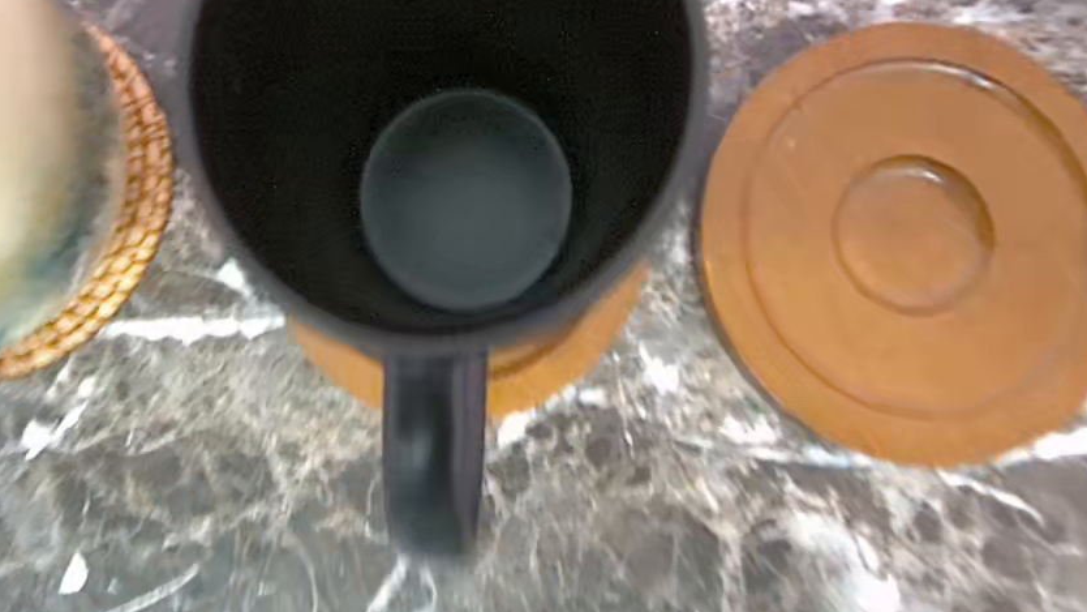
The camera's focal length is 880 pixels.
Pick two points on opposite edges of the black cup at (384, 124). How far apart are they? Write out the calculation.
Real span ≈ 8.7 cm
Opposite edges: (189, 4), (636, 280)
Span in pixels = √((636 − 189)² + (280 − 4)²) = 525 px
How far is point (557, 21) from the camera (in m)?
0.197
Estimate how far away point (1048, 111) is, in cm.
23.2
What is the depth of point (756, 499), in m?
0.233
